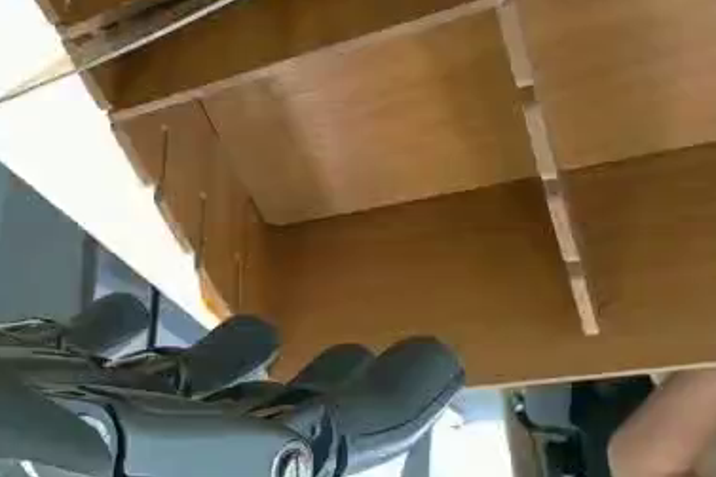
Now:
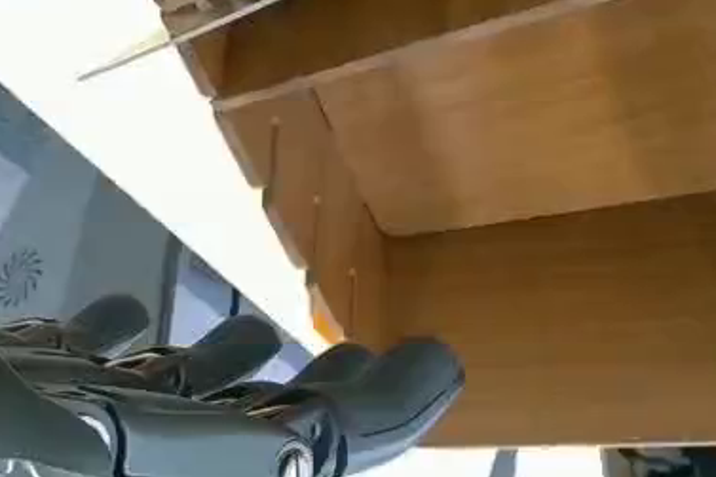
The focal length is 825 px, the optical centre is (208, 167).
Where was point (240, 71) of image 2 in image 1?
[132, 88]
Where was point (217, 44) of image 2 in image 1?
[113, 68]
